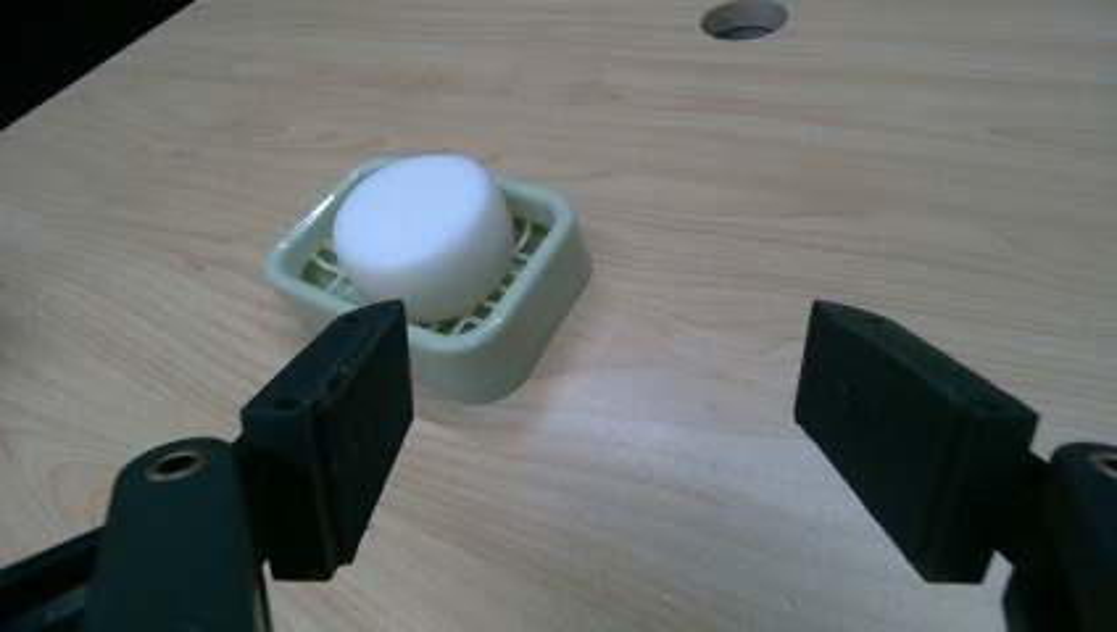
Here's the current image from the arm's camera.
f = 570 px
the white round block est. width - 6.3 centimeters
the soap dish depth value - 21.0 centimeters
